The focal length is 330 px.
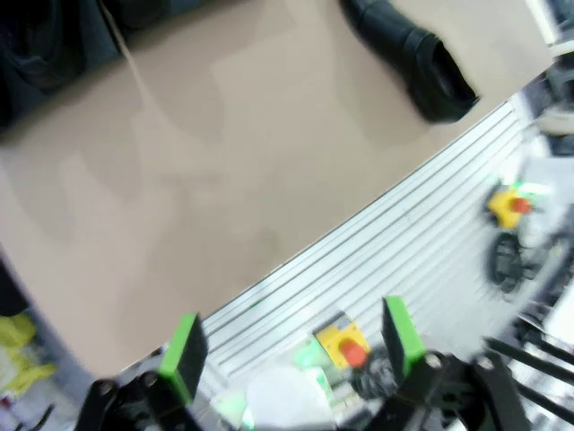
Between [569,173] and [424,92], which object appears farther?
[569,173]

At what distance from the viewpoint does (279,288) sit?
0.580m

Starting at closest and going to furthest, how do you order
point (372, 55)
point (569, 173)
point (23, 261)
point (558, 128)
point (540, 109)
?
point (23, 261) → point (372, 55) → point (569, 173) → point (558, 128) → point (540, 109)

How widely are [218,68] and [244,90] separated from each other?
4.5cm

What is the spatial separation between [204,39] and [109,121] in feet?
0.532

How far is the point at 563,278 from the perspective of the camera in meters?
1.838

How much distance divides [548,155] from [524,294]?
0.417 m

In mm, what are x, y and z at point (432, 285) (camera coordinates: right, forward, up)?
(315, 670, -145)

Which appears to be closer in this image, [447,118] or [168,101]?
[168,101]

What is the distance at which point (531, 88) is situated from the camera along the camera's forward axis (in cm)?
164.6

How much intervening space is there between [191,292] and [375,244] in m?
0.368

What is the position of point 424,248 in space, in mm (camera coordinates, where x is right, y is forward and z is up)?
(284, 653, -59)

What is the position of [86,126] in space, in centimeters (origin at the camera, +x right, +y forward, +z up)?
(-26.0, 34.6, 12.0)

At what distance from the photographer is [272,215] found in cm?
42.1

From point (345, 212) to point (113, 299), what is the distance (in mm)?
337

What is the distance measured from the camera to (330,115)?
42.7cm

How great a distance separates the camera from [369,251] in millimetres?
618

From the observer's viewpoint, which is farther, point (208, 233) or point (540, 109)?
point (540, 109)

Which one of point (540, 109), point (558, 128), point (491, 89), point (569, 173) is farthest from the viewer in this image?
point (540, 109)

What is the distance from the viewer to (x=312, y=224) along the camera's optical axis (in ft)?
1.431

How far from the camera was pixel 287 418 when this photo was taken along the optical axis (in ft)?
1.459

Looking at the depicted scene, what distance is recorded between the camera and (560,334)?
2.210 feet

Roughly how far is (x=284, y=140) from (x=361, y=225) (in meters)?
0.266
